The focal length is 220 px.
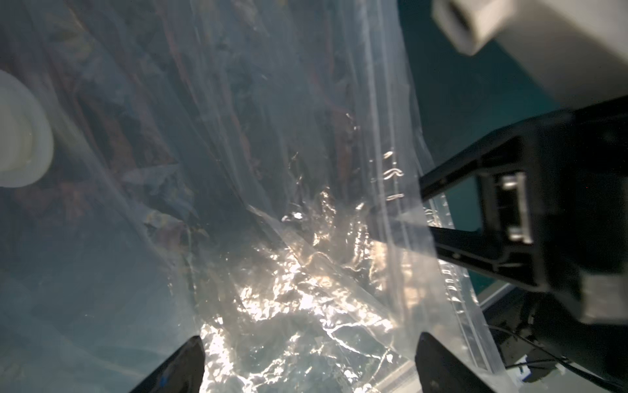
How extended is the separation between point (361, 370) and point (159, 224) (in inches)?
8.26

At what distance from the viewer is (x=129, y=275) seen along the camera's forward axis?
151 millimetres

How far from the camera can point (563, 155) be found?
90 mm

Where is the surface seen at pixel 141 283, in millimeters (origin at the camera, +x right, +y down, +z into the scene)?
(-119, 54, 153)

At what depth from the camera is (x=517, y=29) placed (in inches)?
3.41

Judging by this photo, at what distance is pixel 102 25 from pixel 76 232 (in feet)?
0.384

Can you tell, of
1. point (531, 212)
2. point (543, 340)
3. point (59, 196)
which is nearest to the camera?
point (531, 212)

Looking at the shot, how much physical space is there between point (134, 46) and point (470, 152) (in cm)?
20.0

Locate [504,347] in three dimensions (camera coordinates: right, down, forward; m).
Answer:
(0.209, 0.150, 0.237)

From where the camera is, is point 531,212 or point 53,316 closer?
point 531,212

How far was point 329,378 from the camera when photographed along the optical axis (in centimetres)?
20.0

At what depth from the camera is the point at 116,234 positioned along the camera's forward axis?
0.145 metres

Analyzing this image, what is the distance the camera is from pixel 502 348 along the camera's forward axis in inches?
9.29

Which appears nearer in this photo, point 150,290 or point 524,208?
point 524,208

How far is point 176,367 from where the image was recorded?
0.242 feet

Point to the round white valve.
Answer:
(16, 136)

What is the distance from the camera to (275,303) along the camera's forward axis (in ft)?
0.584

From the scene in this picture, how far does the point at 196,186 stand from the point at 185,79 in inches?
2.53
